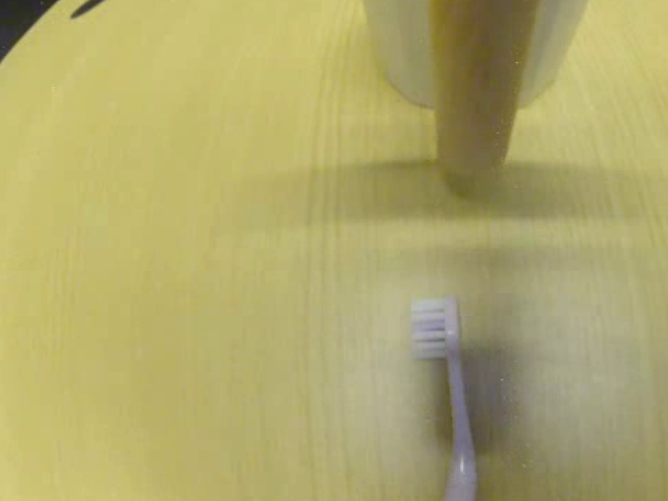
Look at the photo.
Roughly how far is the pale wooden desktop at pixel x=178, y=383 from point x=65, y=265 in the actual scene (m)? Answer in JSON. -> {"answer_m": 0.097}
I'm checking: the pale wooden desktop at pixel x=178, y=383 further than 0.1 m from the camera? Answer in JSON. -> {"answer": true}
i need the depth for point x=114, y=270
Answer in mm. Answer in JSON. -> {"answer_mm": 181}
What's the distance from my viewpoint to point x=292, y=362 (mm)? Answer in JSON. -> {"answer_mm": 146}
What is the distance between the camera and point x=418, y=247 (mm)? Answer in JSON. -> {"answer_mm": 150}
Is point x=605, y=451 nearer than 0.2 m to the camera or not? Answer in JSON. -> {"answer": true}
